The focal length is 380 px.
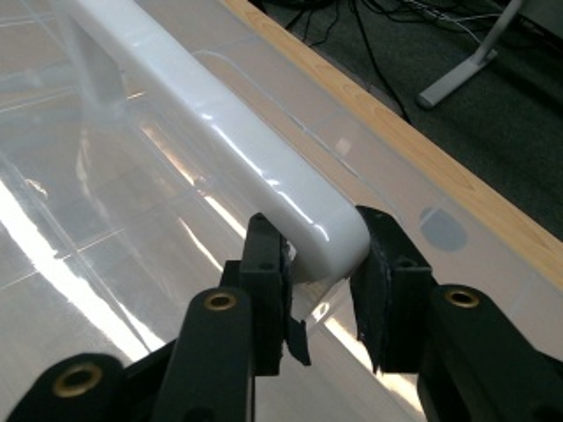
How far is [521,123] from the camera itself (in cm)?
141.7

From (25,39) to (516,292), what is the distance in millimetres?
566

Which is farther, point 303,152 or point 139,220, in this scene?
point 303,152

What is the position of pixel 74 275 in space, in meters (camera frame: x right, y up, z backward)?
(-0.163, -0.051, -0.304)

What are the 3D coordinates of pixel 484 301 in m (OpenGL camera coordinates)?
(0.037, -0.017, -0.069)

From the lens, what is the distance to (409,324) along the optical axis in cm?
7.6

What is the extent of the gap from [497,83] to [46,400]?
1.790 m

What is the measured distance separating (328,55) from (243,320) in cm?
153.8

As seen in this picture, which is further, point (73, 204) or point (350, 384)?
point (73, 204)

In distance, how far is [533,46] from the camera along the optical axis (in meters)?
1.651

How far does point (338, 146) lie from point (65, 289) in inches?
11.07

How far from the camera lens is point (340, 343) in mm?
303

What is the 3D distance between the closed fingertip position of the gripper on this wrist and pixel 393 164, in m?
0.312

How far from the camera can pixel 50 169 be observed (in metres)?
0.345

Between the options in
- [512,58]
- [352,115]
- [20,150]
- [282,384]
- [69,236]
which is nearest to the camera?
[282,384]

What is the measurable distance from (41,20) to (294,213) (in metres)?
0.493

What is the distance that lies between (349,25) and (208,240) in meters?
1.499

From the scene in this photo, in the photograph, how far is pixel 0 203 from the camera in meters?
0.324

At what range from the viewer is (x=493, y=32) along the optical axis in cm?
137.9

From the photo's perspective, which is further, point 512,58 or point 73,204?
point 512,58

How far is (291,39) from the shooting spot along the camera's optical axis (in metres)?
0.476

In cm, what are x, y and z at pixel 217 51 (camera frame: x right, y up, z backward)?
(-7.5, 18.7, -44.9)

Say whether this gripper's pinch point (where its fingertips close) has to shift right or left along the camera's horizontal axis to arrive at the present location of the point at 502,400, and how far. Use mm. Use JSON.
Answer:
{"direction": "right", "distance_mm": 17}

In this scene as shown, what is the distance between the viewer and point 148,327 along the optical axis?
0.957 feet

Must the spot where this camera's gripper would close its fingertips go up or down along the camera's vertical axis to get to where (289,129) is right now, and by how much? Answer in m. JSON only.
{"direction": "up", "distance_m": 0.093}

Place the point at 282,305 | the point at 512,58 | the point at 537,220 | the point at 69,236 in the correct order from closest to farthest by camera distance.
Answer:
the point at 282,305 < the point at 69,236 < the point at 537,220 < the point at 512,58

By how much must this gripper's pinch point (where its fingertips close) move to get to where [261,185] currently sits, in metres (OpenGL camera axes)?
(-0.016, 0.013, 0.021)
